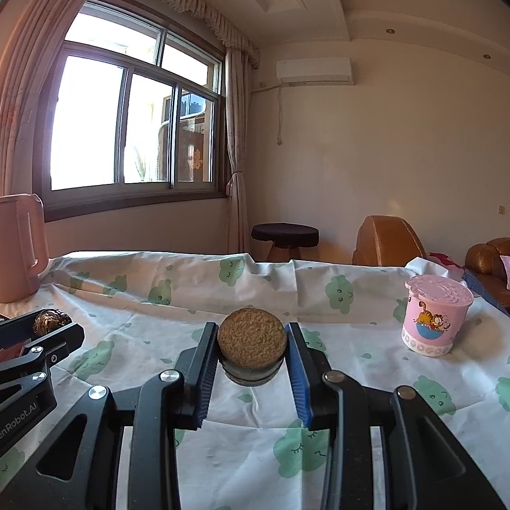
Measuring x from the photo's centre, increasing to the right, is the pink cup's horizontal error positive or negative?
Positive
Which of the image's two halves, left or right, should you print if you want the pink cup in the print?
Right
